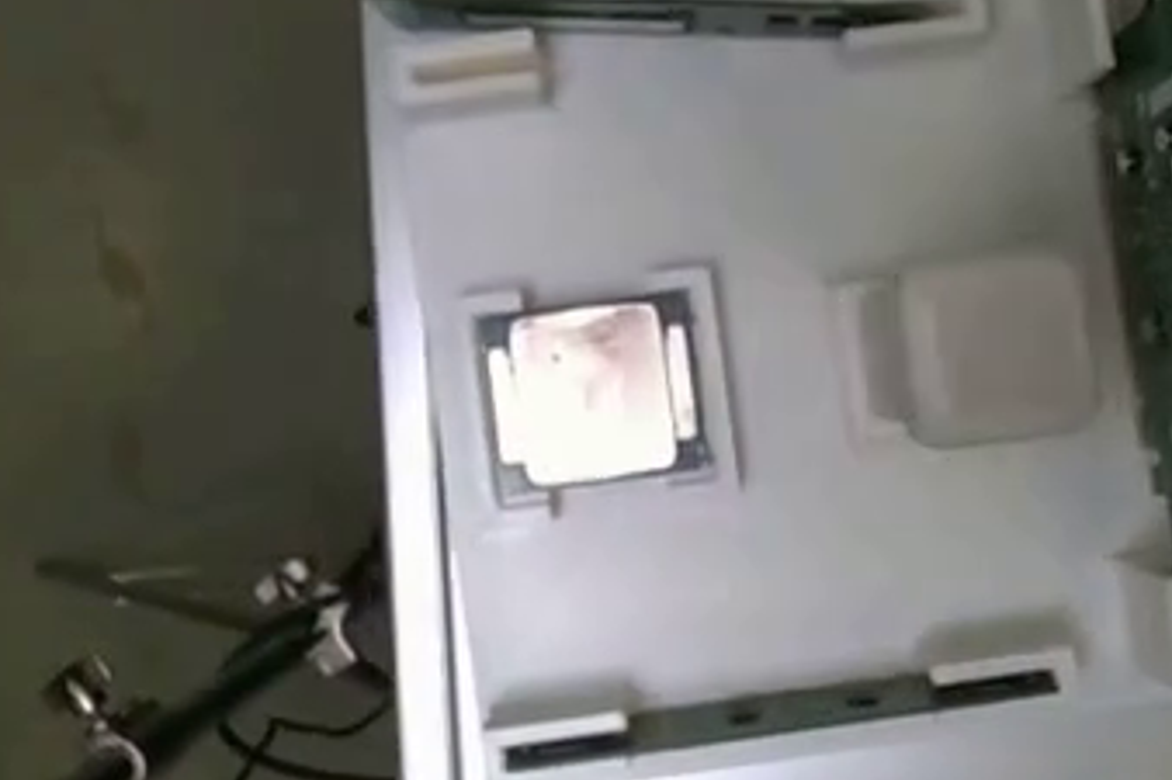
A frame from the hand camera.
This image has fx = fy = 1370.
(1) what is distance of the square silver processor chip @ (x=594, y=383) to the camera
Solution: The camera's distance to the square silver processor chip @ (x=594, y=383) comes out to 0.333 meters.
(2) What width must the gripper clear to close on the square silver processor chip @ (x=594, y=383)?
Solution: The square silver processor chip @ (x=594, y=383) is roughly 0.050 meters across.
